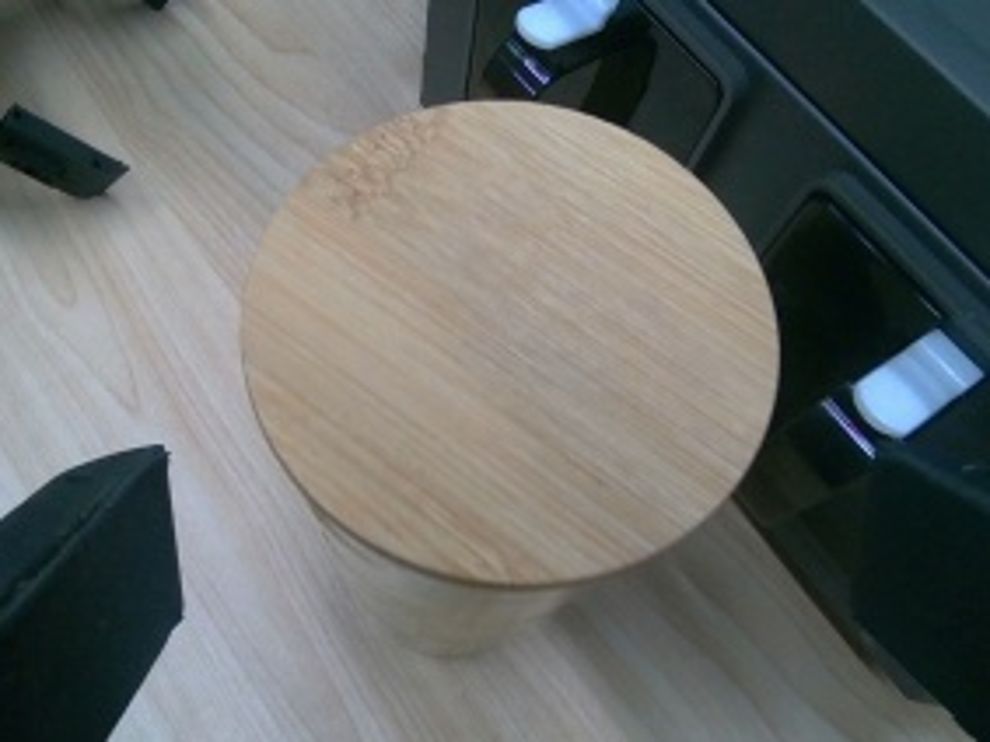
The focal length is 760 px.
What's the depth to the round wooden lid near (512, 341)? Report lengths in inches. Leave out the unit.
3.7
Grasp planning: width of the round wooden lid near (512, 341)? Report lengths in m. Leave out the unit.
0.066
